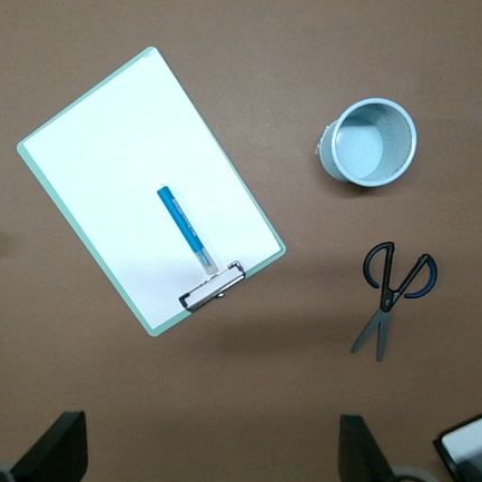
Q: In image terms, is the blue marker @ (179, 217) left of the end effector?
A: yes
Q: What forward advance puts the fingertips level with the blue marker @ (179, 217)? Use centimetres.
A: 39.9 cm from the fingertips.
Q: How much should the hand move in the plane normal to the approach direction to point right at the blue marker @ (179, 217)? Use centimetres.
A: Move the gripper 6.9 cm to the left and 8.0 cm up.
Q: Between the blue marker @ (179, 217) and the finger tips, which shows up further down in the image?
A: In the image, the finger tips appear further down.
